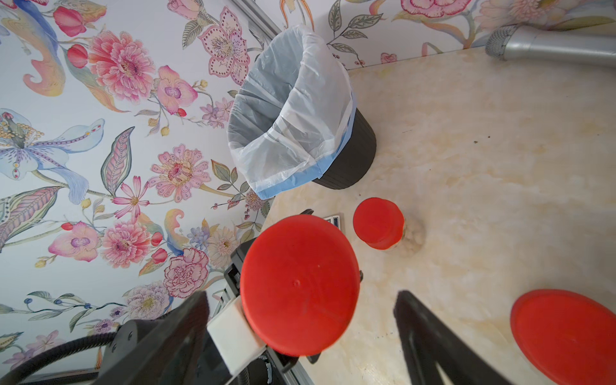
side shift to align with the white-lined black bin located at 353,156 (inches; count left as positive) = -4.2
the white-lined black bin located at 353,156 distance along gripper axis (inches) = 14.4
